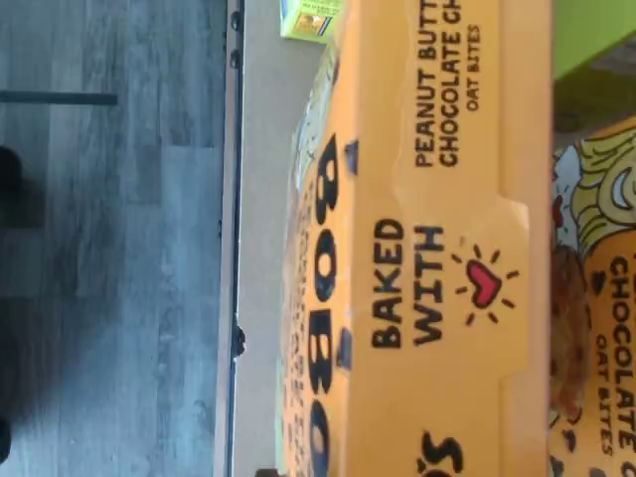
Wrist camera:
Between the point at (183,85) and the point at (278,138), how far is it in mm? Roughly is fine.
about 787 mm
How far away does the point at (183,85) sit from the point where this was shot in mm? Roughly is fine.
about 1008 mm
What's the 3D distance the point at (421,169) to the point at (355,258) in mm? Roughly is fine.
about 25 mm
